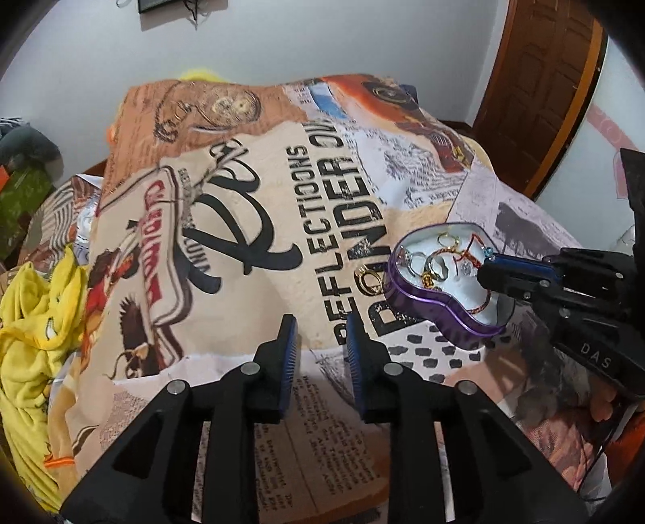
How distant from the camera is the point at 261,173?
0.757ft

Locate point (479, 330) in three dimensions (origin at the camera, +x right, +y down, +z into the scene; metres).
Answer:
(0.101, 0.046, 0.133)

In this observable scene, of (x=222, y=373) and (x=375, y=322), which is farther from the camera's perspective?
(x=375, y=322)

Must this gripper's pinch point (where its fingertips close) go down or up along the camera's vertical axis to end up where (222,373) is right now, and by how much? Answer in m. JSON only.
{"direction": "down", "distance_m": 0.024}

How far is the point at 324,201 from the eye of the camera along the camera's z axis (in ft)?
0.730

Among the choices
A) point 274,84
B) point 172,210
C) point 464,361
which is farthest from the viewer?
point 274,84

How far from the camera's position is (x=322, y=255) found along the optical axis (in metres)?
0.192

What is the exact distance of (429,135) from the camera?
0.371 metres

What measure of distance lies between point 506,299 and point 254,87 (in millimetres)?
787

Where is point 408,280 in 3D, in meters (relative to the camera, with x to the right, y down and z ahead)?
(0.057, 0.014, 0.158)

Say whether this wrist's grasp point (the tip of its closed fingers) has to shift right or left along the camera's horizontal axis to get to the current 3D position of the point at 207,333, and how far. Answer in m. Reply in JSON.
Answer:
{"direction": "left", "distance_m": 0.068}

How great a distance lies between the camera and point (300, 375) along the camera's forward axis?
0.123 metres

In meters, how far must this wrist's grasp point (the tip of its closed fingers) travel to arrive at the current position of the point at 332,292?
0.047

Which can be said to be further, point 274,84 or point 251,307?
point 274,84

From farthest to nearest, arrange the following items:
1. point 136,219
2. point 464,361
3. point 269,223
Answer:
1. point 136,219
2. point 269,223
3. point 464,361

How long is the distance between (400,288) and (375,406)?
0.102 meters

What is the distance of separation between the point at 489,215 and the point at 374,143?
0.542ft

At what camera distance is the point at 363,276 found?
18.8 cm

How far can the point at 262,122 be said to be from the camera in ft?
1.277

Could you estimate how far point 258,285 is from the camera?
0.547 ft

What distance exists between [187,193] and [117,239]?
0.130 m

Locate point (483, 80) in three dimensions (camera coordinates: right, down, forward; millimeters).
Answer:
(1313, -1466, 1288)

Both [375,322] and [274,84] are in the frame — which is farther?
[274,84]

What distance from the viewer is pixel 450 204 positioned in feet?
0.796

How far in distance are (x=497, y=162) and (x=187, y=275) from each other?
2.181m

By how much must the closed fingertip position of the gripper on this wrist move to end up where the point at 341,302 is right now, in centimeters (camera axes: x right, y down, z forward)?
(1.3, -0.4, 4.2)

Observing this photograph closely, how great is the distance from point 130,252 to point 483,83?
2.371 meters
